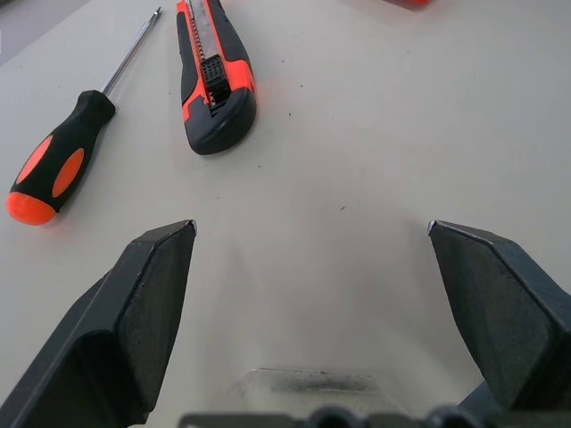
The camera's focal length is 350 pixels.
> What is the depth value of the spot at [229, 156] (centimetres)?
16.0
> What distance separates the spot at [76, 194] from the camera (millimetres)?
183
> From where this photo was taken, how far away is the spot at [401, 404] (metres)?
0.095
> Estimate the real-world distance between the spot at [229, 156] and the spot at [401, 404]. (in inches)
4.6
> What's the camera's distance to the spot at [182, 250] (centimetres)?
9.3
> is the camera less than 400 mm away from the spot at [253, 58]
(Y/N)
Y
